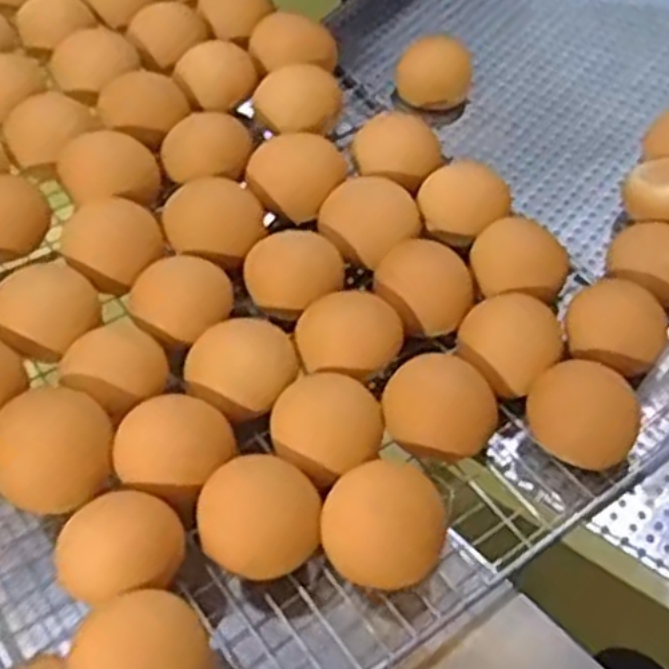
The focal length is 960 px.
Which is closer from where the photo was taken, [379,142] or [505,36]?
[379,142]

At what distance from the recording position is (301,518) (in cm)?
63.4

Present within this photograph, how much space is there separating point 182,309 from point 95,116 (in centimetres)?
22.3

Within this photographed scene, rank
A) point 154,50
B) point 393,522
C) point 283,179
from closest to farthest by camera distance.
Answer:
1. point 393,522
2. point 283,179
3. point 154,50

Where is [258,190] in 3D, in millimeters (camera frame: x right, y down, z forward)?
(-63, -122, 817)

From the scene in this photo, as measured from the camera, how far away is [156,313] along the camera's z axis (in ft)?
2.53

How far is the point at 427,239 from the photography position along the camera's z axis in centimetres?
78.0

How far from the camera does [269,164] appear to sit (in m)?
0.81

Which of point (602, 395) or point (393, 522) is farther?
point (602, 395)

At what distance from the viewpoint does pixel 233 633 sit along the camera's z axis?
633mm

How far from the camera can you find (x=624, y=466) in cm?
67.9

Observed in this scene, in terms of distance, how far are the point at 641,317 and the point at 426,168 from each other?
0.24m

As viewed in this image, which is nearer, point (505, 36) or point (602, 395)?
point (602, 395)

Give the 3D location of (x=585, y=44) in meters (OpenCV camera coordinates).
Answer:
(0.268, -0.309, 0.996)

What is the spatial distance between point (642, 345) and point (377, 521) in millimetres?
271

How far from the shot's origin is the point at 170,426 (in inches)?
26.34

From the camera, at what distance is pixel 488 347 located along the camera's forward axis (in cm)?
70.0

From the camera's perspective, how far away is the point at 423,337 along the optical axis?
74.1 cm

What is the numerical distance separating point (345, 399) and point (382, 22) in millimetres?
558

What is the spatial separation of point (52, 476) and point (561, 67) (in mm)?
656

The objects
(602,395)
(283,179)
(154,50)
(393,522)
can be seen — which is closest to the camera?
(393,522)

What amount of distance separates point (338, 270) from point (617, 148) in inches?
12.97

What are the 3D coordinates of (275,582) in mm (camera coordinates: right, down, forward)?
(-37, 162, 631)
